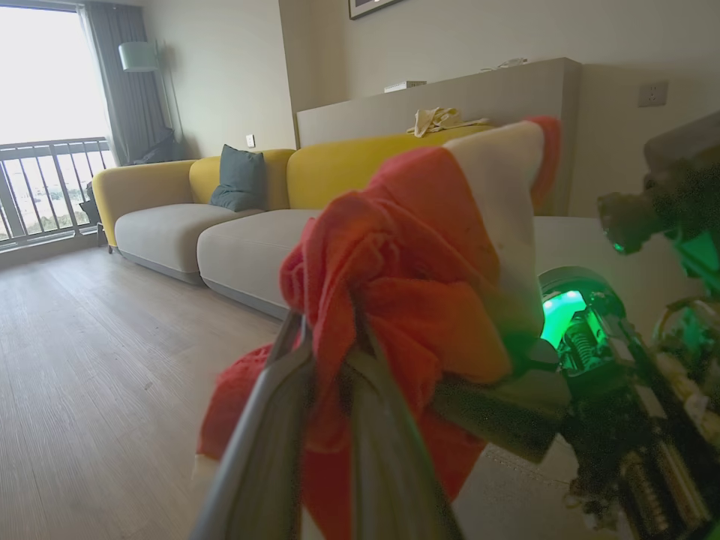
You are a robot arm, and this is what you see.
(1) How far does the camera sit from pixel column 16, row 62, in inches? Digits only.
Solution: 96.0
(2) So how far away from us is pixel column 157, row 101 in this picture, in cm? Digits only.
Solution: 306.5
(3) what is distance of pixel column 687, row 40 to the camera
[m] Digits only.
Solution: 1.200
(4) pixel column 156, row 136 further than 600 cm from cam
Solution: No.
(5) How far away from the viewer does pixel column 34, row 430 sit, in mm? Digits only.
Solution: 916
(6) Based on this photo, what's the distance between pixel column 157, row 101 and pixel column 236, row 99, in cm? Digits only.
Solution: 119.5
